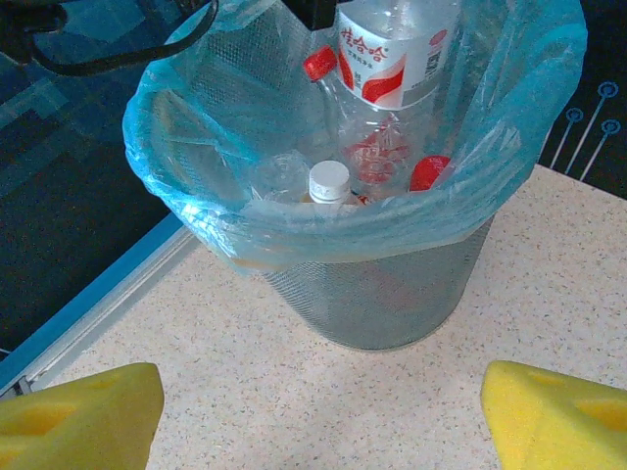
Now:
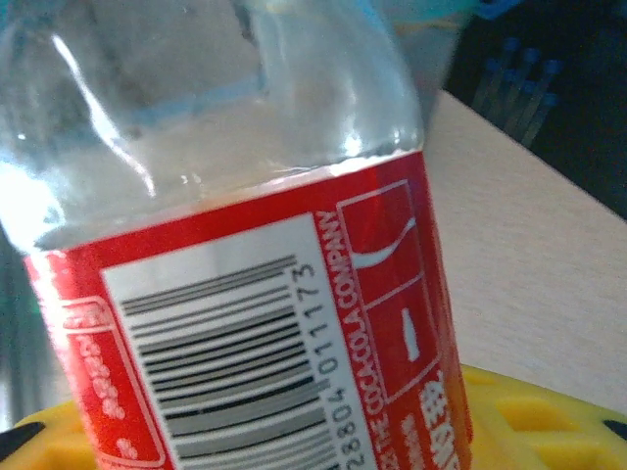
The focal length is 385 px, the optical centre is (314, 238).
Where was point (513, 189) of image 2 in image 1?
[599, 252]
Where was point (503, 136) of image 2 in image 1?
[549, 173]
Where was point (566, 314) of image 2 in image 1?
out of view
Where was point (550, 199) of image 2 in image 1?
out of view
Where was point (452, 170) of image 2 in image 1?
[511, 249]
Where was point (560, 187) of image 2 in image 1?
out of view
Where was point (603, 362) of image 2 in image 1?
out of view
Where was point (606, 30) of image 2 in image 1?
out of view
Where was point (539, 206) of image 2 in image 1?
out of view
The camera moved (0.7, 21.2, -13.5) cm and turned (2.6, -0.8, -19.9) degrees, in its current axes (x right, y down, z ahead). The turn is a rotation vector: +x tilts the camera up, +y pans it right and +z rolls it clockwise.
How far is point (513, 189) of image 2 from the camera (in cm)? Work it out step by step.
In image 1: (599, 252)
Lens distortion: small
Without the rotation = (599, 252) rotated by (-2.6, 0.8, 19.9) degrees = (584, 368)
Disparity in y = 368 - 189 = 179 px
Pixels from centre = 368 - 238 = 130 px
Depth = (focal length · move down - pixels from centre · move ahead) / disparity = (385 · 21.2 - 130 · (-13.5)) / 179 = (8162 - (-1755)) / 179 = 9917 / 179 = 55.4 cm
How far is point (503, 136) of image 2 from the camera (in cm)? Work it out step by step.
In image 1: (549, 173)
Lens distortion: small
Without the rotation = (549, 173) rotated by (-2.6, 0.8, 19.9) degrees = (561, 275)
Disparity in y = 275 - 136 = 139 px
Pixels from centre = 275 - 238 = 37 px
Depth = (focal length · move down - pixels from centre · move ahead) / disparity = (385 · 21.2 - 37 · (-13.5)) / 139 = (8162 - (-499.5)) / 139 = 8661.5 / 139 = 62.3 cm
